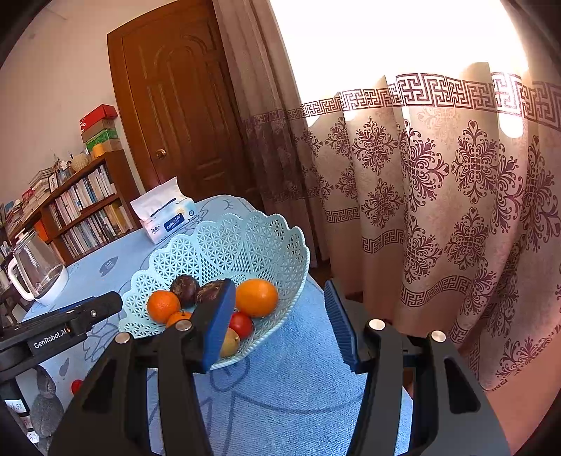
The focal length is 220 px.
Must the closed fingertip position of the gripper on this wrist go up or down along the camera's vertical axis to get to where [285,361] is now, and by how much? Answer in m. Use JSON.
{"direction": "down", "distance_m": 0.072}

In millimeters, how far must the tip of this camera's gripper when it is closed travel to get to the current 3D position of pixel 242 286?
76

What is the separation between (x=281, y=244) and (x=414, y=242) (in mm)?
254

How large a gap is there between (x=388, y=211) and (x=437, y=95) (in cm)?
38.8

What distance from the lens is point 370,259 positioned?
0.607 metres

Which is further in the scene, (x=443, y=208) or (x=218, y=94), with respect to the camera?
(x=218, y=94)

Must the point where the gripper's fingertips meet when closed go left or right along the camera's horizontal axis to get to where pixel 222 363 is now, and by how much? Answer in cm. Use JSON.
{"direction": "left", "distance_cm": 3.7}

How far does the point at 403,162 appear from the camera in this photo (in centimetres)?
38.8

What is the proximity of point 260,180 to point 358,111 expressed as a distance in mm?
780

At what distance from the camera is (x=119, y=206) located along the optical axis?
1.077 m

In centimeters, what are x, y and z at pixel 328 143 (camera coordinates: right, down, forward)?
(16.6, -28.5, 66.0)

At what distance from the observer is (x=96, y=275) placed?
35.2 centimetres

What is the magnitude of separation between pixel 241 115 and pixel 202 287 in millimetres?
1059

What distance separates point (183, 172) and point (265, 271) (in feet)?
4.193

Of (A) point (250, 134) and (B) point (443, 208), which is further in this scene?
(A) point (250, 134)

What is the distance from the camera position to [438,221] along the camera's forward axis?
284 mm

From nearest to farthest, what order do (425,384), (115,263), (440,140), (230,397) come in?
(425,384) < (230,397) < (440,140) < (115,263)

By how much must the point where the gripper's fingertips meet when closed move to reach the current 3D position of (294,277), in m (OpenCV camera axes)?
(0.014, 0.009, 0.071)

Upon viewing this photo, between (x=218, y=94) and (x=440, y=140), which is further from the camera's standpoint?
(x=218, y=94)

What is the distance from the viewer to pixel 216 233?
28.9 centimetres

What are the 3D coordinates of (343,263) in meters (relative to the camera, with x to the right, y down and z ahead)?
(0.272, 0.142, 0.874)

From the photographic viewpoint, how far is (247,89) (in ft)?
2.790

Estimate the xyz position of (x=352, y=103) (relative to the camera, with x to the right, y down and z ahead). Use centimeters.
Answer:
(16.7, -28.7, 40.7)

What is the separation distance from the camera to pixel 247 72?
80.4cm

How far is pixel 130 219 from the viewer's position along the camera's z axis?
1.106 metres

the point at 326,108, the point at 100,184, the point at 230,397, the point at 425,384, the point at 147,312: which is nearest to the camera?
the point at 425,384

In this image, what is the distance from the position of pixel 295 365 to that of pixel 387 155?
0.515 m
